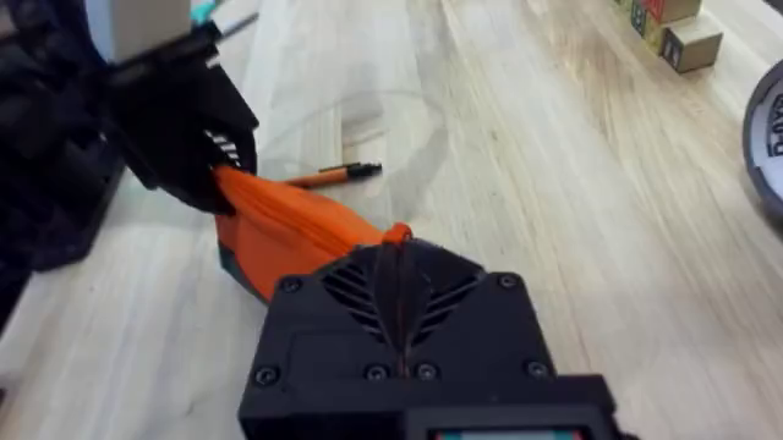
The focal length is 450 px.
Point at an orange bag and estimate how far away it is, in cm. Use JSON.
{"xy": [291, 230], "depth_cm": 27.5}
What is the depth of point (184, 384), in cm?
34.0
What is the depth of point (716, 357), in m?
0.25
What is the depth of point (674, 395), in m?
0.24
